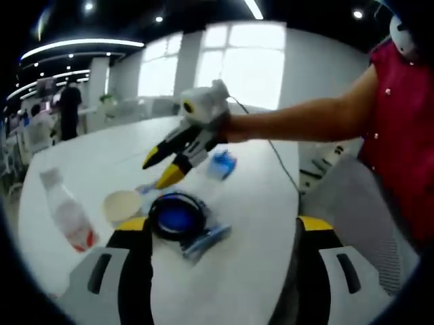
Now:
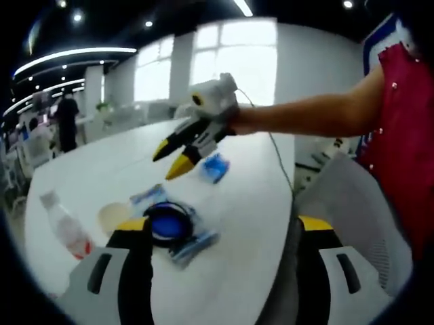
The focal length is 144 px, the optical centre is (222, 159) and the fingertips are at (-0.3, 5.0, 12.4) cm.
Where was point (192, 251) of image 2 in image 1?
[203, 245]
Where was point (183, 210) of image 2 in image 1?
[194, 201]
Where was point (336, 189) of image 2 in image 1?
[343, 188]
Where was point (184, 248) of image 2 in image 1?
[195, 241]
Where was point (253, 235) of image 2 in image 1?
[264, 231]
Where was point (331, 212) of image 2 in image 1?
[333, 213]
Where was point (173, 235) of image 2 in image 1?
[184, 228]
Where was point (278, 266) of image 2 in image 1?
[288, 265]
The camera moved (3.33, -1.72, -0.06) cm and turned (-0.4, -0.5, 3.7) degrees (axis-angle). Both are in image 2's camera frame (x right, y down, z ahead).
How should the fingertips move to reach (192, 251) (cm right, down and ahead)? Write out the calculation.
In image 1: (203, 245)
Lens distortion: too large to triangulate
Estimated depth ≈ 21.5 cm
Right of the camera ≈ -5.5 cm
Down from the camera ≈ 16.6 cm
Offset = (right, down, depth) - fingertips = (-5.5, 16.6, 21.5) - (-0.3, 5.0, 12.4) = (-5.2, 11.6, 9.1) cm
Would the fingertips close on that exact spot? no
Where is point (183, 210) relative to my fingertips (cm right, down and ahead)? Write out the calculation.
In image 1: (194, 201)
Lens distortion: too large to triangulate
Estimated depth ≈ 28.8 cm
Right of the camera ≈ -8.5 cm
Down from the camera ≈ 11.0 cm
Offset = (right, down, depth) - fingertips = (-8.5, 11.0, 28.8) - (-0.3, 5.0, 12.4) = (-8.2, 6.0, 16.4) cm
Would the fingertips close on that exact spot? no
